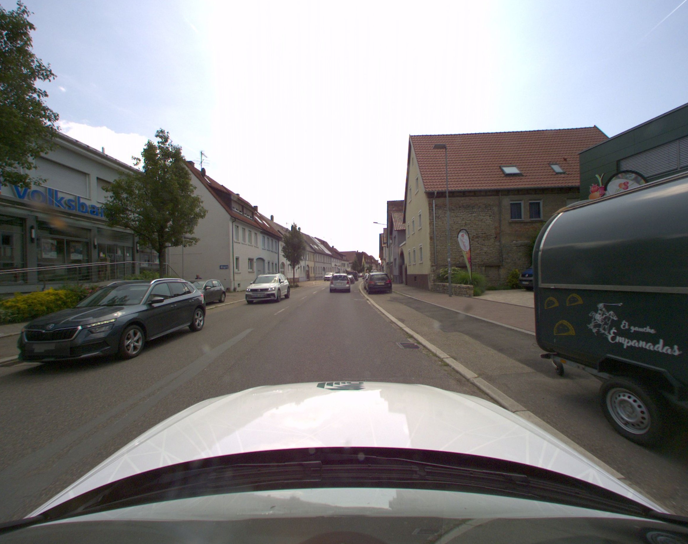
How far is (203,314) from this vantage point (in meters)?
8.42

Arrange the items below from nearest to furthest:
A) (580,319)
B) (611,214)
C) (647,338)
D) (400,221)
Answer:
(647,338) < (611,214) < (580,319) < (400,221)

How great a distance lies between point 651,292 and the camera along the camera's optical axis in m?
2.41

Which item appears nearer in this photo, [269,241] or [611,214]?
[611,214]

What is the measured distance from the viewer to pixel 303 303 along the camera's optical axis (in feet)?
48.4

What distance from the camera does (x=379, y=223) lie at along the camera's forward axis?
40.7 m

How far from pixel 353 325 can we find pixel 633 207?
22.4 ft

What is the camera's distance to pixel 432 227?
2053 centimetres

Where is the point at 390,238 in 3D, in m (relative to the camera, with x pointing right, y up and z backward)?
(6.64, 4.77, -41.23)

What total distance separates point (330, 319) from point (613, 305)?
299 inches

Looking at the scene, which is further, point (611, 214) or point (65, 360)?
point (65, 360)

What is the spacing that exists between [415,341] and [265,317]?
5700 millimetres

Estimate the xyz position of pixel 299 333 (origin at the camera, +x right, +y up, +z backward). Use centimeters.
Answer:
(-118, -158, -737)

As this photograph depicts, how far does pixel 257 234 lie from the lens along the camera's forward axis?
106 ft

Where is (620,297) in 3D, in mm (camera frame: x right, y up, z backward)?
(2476, -226, -2633)

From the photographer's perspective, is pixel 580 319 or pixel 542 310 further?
pixel 542 310

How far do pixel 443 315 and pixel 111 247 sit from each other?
21.5m

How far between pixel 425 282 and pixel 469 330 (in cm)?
1455

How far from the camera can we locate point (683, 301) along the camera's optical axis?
87.1 inches

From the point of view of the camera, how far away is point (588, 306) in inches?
116

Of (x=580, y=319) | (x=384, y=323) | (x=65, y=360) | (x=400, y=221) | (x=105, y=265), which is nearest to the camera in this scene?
(x=580, y=319)

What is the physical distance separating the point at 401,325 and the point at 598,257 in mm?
5890

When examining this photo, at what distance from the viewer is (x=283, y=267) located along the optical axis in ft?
147
